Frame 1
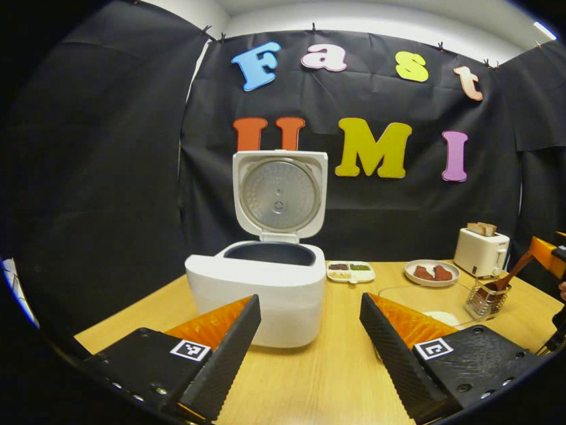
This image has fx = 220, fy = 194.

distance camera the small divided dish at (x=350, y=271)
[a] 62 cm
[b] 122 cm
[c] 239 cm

a

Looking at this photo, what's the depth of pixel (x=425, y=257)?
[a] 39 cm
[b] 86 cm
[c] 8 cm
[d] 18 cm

b

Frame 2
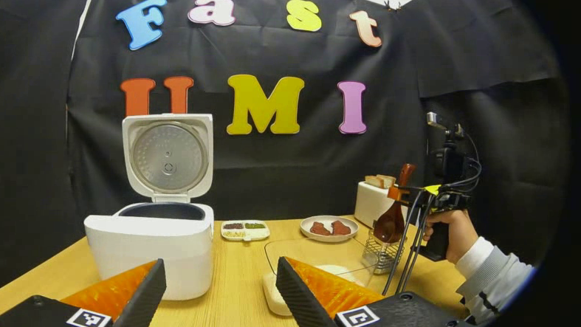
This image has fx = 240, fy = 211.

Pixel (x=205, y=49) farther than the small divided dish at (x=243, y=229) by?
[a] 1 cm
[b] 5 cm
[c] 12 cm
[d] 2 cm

c

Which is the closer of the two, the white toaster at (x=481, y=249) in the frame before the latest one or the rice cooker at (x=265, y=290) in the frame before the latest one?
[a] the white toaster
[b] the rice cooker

b

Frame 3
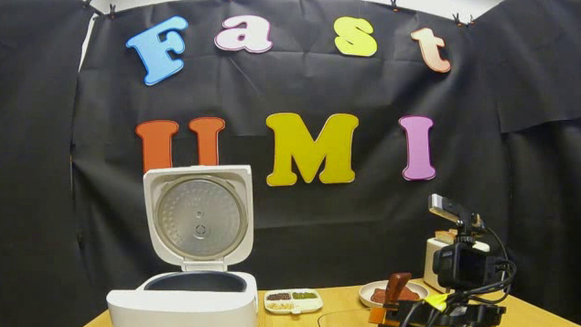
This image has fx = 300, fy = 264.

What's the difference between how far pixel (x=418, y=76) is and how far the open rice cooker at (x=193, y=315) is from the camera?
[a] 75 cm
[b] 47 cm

a

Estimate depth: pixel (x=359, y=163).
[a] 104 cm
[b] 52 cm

a

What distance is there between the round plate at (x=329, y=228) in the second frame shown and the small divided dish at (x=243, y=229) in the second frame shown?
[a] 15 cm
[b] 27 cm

b

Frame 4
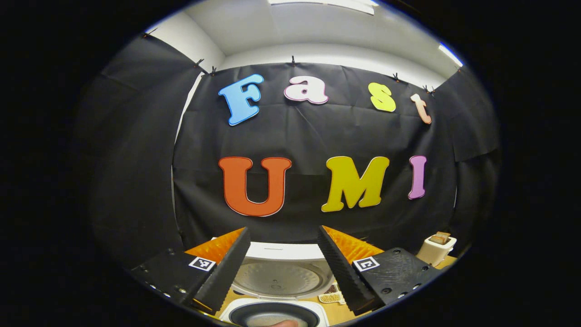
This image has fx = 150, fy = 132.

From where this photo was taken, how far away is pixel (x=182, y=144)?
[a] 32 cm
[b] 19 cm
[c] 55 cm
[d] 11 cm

c

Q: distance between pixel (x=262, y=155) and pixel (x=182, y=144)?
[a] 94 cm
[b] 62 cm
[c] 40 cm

c

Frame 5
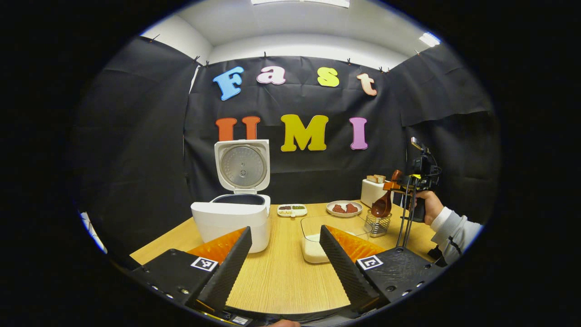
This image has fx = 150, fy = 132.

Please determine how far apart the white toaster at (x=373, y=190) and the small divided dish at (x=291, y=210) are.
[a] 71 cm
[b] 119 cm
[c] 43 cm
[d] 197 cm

c

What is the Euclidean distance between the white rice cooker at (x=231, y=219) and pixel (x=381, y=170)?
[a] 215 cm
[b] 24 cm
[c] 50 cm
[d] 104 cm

d

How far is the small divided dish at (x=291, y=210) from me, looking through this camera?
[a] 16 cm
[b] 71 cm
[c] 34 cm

b

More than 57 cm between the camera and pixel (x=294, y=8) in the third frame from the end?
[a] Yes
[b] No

a

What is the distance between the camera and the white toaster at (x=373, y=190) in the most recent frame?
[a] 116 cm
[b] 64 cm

b

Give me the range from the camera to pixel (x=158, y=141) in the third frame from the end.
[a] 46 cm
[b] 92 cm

b

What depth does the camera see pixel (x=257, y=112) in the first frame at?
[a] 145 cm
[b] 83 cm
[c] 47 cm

b

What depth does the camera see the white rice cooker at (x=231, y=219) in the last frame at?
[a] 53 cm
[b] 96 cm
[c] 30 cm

c

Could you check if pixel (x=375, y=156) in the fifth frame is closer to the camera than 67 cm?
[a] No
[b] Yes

a

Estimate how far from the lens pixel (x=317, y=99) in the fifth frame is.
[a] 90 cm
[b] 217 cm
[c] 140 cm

a

